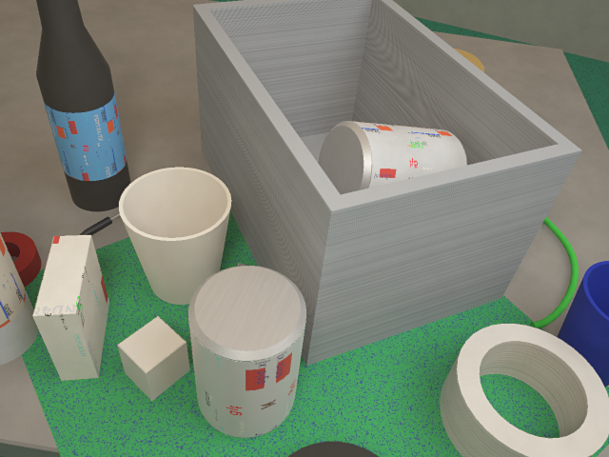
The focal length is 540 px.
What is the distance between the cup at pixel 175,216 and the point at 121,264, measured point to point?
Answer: Close to 7.0 centimetres.
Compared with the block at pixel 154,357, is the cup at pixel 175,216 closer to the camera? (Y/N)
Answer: N
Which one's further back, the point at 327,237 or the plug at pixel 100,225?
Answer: My answer is the plug at pixel 100,225.
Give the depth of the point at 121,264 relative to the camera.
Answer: About 49.5 centimetres from the camera.
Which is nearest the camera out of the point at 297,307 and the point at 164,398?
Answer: The point at 297,307.
